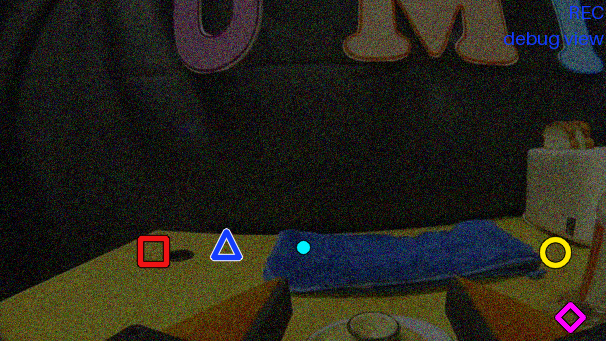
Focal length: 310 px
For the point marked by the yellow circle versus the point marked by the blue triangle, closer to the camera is the point marked by the yellow circle.
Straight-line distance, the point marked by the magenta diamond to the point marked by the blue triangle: 0.516 meters.
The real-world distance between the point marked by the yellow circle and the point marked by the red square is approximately 0.634 meters.
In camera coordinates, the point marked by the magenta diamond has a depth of 0.149 meters.
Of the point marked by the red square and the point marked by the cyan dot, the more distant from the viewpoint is the point marked by the red square.
